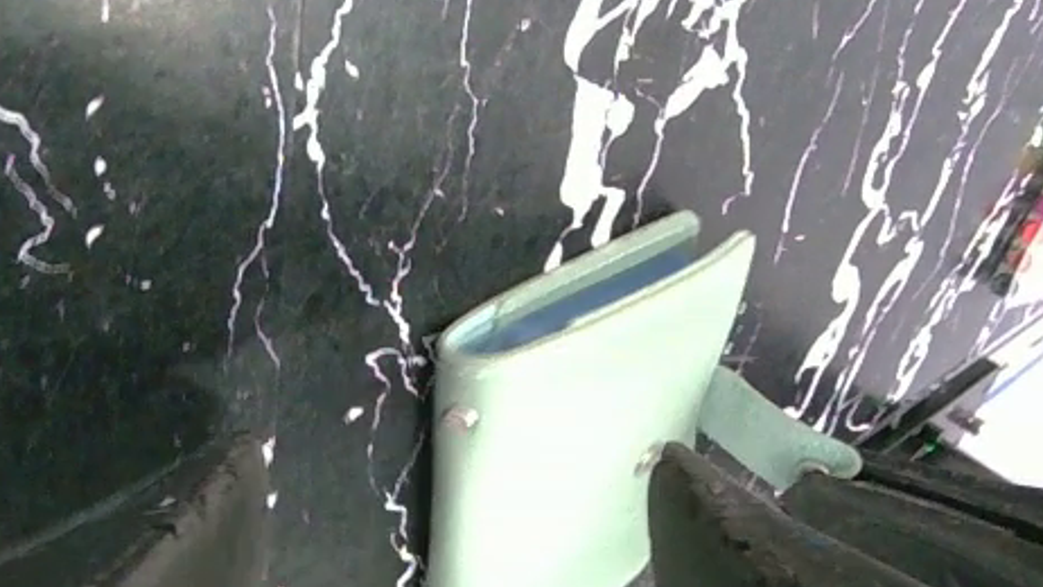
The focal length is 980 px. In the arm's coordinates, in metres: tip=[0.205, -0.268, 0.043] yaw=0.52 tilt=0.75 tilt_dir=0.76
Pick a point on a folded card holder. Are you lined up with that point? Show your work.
Folded card holder: pixel (574, 434)
Going straight down, the gripper lands at: (343, 352)
Gap right in the image: about 0.049 m
Gap up in the image: about -0.047 m
Image right, in the arm's axes = (cos(yaw), sin(yaw)) = (cos(0.52), sin(0.52)) = (0.868, 0.497)
Image up, in the arm's axes = (-sin(yaw), cos(yaw)) = (-0.497, 0.868)
Move = gap right * image right + gap up * image up = 0.049 * (0.868, 0.497) + (-0.047) * (-0.497, 0.868) = (0.066, -0.016) m
Target = tip + move = (0.205, -0.268) + (0.066, -0.016) = (0.271, -0.284) m
Length of the move = sqrt(0.066^2 + (-0.016)^2) = 0.068 m
Lined up (within 0.02 m)? 0.068 >= 0.02, so no
